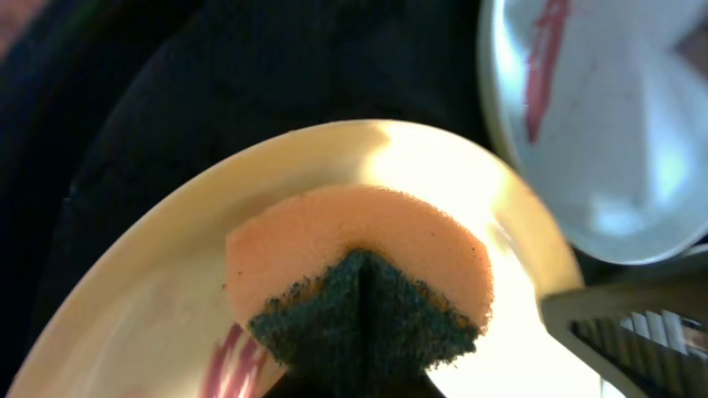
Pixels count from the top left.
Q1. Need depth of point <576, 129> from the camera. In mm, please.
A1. ~164 millimetres.

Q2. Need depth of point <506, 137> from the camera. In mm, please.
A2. ~142 millimetres.

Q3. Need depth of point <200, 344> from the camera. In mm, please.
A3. ~95 millimetres.

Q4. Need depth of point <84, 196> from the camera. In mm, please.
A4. ~87 millimetres.

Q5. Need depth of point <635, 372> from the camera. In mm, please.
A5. ~116 millimetres.

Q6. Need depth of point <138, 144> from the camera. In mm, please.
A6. ~92 millimetres.

